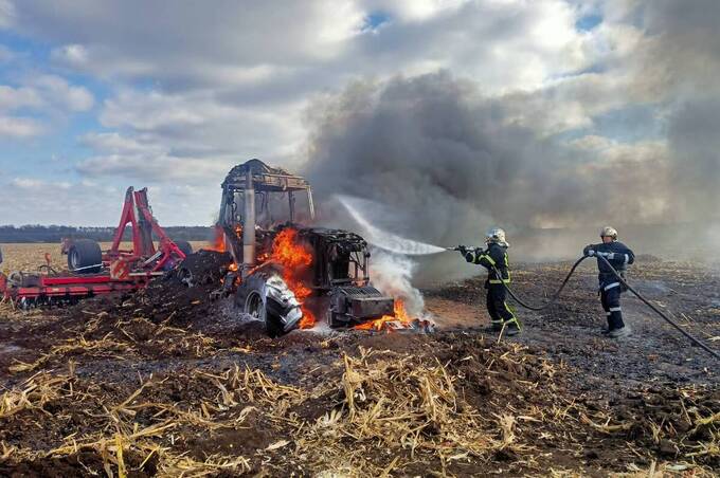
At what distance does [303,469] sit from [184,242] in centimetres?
1632

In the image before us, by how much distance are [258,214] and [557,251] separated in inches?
1130

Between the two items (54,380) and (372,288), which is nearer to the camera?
(54,380)

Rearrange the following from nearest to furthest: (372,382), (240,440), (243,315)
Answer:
(240,440) → (372,382) → (243,315)

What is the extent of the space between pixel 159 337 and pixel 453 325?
6.16 meters

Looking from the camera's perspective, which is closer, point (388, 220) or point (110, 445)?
point (110, 445)

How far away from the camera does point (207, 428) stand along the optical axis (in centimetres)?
463

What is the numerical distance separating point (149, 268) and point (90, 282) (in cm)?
161

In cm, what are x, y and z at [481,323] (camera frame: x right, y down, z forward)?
(282, 196, 1143)

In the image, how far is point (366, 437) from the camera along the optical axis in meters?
4.52

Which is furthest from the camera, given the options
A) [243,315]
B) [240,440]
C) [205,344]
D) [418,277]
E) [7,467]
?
[418,277]

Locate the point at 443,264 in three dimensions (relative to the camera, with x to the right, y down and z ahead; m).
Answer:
(3.54, 1.11, 20.97)

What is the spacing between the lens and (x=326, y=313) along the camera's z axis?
9562mm

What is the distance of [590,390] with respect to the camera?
6172 mm

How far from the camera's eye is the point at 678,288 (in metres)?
15.6

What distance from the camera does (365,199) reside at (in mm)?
18438

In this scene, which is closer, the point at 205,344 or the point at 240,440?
the point at 240,440

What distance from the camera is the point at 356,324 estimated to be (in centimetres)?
888

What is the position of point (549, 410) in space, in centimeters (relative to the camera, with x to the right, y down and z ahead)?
(208, 189, 541)

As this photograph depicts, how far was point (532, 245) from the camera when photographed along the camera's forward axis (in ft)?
110

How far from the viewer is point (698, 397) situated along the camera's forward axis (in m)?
5.52

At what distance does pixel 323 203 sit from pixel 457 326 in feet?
22.0

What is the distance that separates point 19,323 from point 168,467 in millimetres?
9760
